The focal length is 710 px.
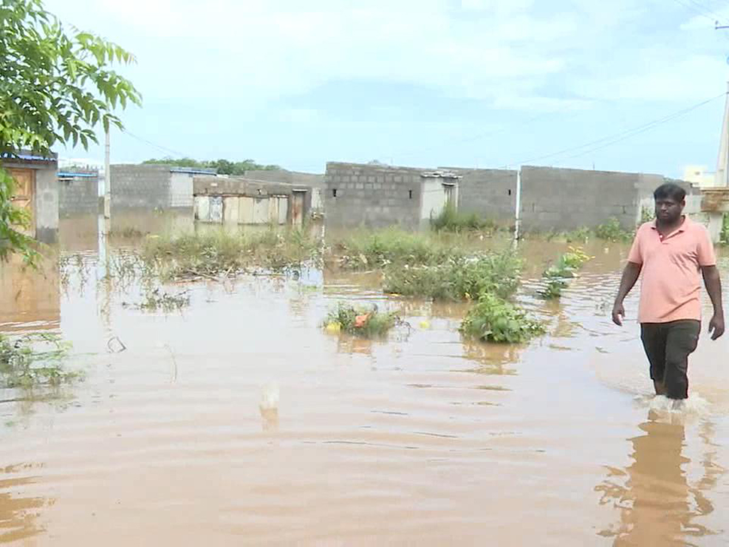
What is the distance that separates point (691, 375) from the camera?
5934mm

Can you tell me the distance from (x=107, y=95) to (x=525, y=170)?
20540 mm

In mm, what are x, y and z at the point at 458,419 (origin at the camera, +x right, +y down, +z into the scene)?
(606, 944, 4594)

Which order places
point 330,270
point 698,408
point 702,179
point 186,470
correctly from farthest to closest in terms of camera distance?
point 702,179 > point 330,270 > point 698,408 > point 186,470

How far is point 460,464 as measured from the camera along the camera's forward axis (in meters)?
3.82

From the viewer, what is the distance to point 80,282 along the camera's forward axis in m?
10.7

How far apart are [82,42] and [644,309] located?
3.85 metres

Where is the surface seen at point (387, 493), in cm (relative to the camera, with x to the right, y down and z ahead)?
(11, 106, 344)

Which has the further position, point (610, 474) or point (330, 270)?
point (330, 270)

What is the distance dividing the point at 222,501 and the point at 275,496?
247 millimetres

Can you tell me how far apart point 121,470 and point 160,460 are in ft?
0.69

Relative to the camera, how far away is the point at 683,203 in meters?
4.66

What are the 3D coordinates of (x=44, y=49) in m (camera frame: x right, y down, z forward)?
(-1.72, -1.20, 3.82)

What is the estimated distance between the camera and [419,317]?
8.45m

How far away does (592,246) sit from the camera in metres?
19.8

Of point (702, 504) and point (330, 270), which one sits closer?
point (702, 504)

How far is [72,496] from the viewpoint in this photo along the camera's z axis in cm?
336

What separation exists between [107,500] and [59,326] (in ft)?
15.6

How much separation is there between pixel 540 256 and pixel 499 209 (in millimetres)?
9074

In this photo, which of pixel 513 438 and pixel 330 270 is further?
pixel 330 270

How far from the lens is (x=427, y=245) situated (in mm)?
13266

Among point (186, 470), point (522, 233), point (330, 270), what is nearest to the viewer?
point (186, 470)

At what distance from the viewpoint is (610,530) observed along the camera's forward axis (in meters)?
3.12
